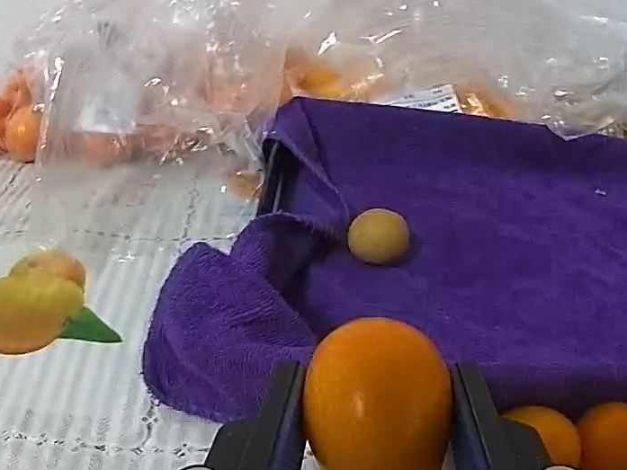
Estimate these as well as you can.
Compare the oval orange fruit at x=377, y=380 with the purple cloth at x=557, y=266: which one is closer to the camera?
I'd say the oval orange fruit.

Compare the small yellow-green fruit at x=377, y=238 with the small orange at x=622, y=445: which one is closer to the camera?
I'd say the small orange.

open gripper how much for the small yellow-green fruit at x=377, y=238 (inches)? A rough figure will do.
1 inch or so.

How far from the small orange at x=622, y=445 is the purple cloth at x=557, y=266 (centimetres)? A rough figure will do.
~13 centimetres

